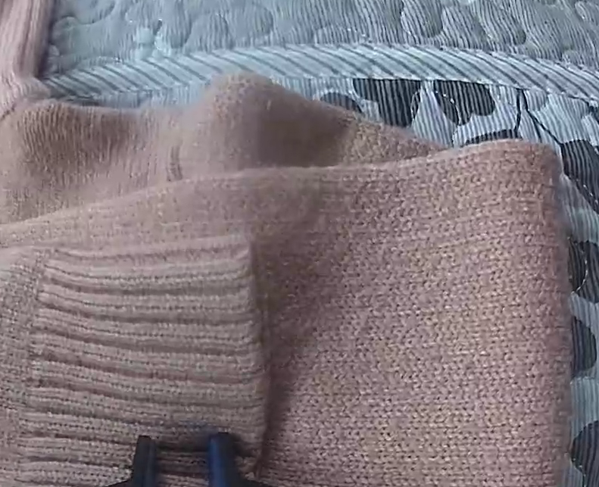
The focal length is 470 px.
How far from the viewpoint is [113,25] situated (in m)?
0.19

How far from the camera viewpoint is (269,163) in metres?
0.12

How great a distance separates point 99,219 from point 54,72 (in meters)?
0.10

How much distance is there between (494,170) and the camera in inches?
4.45

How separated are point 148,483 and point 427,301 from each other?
76 mm

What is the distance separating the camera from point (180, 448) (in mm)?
106

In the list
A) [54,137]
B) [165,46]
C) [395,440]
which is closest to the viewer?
[395,440]

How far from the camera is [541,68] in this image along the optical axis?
153mm

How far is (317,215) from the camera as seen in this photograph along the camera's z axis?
11.4 centimetres

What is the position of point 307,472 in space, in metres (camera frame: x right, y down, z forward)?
(0.004, 0.054, 0.101)

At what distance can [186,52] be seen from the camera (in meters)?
0.18

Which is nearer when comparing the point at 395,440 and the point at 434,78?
the point at 395,440

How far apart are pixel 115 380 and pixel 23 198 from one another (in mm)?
90

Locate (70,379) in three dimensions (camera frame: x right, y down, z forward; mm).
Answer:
(-62, 37, 113)

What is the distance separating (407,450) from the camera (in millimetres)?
98

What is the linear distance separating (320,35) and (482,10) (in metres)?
0.07

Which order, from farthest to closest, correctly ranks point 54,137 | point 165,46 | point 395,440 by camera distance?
point 165,46 > point 54,137 > point 395,440

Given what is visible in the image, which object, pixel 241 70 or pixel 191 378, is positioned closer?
pixel 191 378

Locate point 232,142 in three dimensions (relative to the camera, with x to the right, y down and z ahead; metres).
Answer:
(-0.017, -0.028, 0.124)

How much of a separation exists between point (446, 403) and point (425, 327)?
0.72 inches

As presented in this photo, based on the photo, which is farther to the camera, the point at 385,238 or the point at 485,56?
the point at 485,56

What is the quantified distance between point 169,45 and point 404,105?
9.8 cm

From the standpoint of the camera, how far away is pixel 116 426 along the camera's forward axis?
0.356 feet
